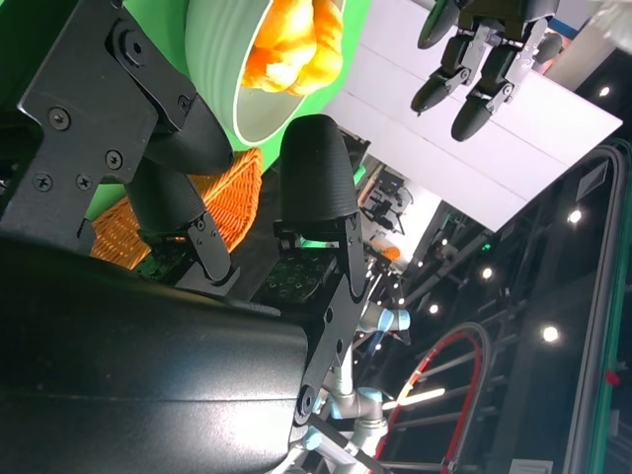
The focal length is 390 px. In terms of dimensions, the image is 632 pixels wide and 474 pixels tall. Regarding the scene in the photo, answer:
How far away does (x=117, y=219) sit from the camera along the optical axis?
0.396 meters

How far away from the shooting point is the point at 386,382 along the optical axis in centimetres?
612.7

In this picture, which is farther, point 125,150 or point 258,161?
point 258,161

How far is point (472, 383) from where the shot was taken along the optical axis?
14.097 feet

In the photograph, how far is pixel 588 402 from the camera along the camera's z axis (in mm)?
2667

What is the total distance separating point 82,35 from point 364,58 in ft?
10.281

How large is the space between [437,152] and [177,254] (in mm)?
3070

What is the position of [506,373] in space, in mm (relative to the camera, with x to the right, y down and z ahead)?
(2056, 1524, 4214)

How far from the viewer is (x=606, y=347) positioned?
9.329 feet

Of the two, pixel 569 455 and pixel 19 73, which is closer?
pixel 19 73

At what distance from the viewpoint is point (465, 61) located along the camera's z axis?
352 millimetres

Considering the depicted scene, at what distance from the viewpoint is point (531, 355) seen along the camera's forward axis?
368.5cm

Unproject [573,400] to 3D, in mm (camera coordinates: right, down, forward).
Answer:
(1974, 1283, 2961)

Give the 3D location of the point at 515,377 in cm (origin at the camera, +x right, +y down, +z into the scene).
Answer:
(190.4, 137.9, 370.2)

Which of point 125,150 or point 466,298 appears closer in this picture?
point 125,150

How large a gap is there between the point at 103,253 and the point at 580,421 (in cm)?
325.0

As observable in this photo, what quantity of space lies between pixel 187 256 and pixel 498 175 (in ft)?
9.911

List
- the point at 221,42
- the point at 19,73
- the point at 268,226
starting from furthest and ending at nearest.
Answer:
1. the point at 268,226
2. the point at 221,42
3. the point at 19,73

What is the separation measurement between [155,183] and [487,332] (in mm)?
5220

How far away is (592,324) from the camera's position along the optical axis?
3014mm

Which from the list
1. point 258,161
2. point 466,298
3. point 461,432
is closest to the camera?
point 258,161

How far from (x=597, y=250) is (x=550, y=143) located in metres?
1.808

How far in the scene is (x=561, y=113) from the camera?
7.738 feet
